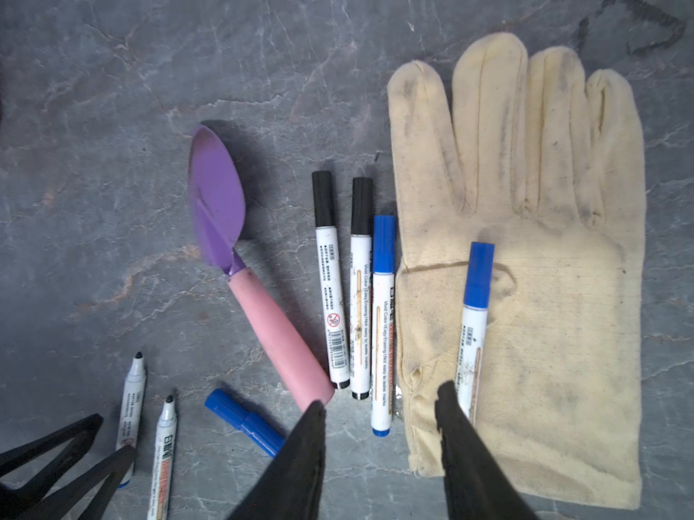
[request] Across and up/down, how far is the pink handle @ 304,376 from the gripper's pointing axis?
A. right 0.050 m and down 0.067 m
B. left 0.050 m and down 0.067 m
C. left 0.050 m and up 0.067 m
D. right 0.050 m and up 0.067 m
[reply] B.
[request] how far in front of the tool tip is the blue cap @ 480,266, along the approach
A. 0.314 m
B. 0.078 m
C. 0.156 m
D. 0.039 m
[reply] B.
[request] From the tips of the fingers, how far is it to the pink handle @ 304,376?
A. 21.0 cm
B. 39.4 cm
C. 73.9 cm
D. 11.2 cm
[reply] D.
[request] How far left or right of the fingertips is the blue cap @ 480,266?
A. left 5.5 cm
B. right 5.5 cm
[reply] B.
